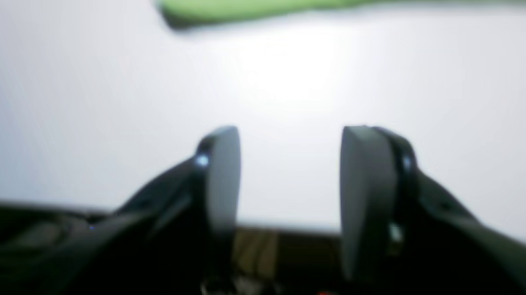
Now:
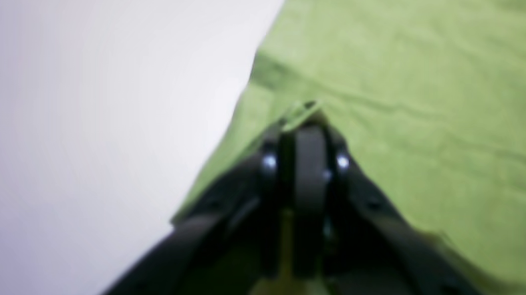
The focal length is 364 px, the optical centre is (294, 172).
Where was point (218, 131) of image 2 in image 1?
out of view
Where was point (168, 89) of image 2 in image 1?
out of view
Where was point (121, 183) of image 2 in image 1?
out of view
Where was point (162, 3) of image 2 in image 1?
out of view
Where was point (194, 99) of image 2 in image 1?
out of view
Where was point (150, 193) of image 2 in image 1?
out of view
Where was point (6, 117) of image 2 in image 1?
out of view
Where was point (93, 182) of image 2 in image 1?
out of view
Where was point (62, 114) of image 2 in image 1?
out of view
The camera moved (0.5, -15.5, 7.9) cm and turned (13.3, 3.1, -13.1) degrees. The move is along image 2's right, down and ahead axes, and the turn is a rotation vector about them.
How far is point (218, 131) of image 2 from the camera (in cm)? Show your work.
Match in image 1: out of view, so can't triangulate
Depth by eye ≈ 20.6 cm
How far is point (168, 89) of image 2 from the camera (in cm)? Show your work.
Match in image 1: out of view, so can't triangulate
Depth by eye ≈ 21.6 cm
